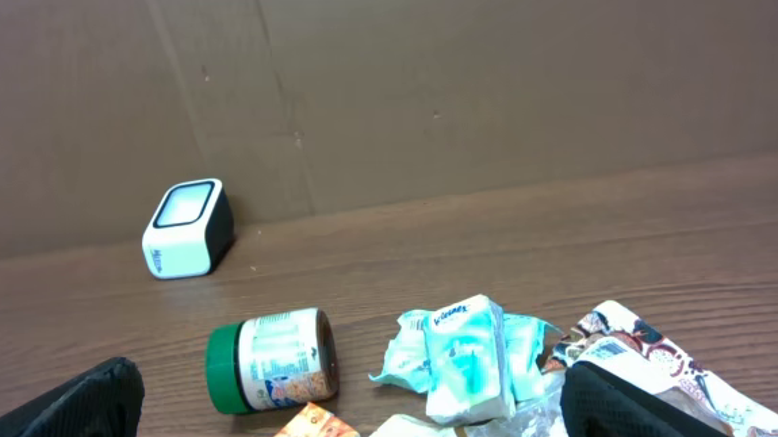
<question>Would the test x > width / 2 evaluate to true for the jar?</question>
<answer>no</answer>
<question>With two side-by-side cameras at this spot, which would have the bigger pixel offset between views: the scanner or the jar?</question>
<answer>the jar</answer>
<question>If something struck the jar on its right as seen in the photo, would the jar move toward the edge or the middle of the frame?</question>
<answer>the edge</answer>
